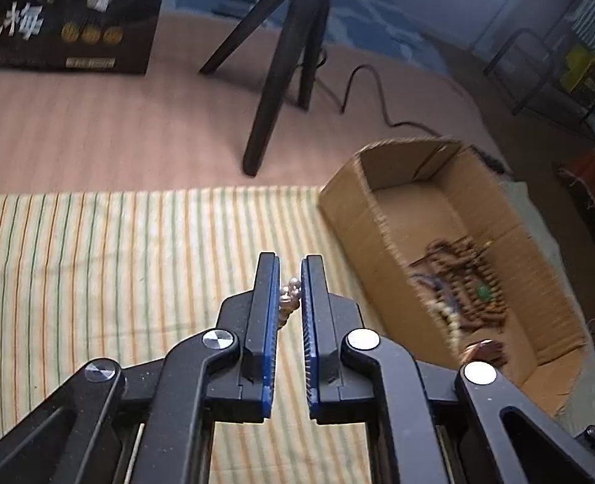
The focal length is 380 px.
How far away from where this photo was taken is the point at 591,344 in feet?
1.299

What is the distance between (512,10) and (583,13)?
0.499 meters

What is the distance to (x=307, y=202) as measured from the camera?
0.311m

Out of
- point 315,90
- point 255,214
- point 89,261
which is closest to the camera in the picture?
point 89,261

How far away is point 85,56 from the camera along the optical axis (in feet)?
0.865

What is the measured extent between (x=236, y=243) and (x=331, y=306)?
6.86 inches

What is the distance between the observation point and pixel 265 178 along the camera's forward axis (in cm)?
31.5

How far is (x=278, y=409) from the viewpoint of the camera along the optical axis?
0.719 ft

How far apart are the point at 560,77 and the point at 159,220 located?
2234 mm

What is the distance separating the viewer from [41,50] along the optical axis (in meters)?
0.241

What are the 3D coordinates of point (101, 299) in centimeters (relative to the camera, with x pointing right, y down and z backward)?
(-11.7, 3.9, -20.6)

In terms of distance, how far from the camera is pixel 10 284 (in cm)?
18.1

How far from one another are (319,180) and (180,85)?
0.526ft

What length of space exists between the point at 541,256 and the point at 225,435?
31.2 cm

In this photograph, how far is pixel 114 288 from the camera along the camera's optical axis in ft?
0.699

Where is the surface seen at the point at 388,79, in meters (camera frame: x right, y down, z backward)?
(0.131, -0.225, -0.489)

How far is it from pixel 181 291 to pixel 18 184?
0.139 m

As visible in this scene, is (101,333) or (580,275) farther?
(580,275)

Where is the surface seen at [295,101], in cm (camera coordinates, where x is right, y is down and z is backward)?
(-0.2, -14.8, -38.3)

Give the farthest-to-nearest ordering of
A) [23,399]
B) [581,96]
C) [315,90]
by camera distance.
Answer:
[581,96]
[315,90]
[23,399]

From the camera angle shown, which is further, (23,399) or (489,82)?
(489,82)

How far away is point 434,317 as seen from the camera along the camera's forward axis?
0.720 feet

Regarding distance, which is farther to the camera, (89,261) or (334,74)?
(334,74)
